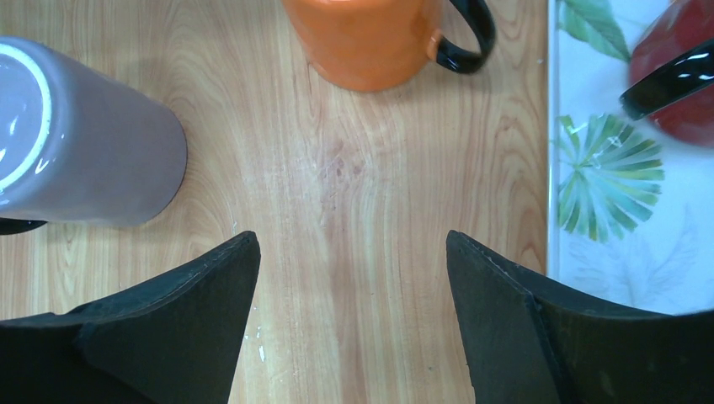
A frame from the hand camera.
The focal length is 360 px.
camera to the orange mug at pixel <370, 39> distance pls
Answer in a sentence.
The camera sees the orange mug at pixel <370, 39> at a depth of 18.0 centimeters.
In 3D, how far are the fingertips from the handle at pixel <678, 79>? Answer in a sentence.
The handle at pixel <678, 79> lies roughly 14.1 centimeters from the fingertips.
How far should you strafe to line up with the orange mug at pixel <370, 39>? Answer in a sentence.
With respect to the gripper tips, the lateral displacement of the orange mug at pixel <370, 39> is 1.4 centimeters right.
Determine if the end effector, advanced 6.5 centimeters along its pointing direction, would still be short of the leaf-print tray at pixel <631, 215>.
no
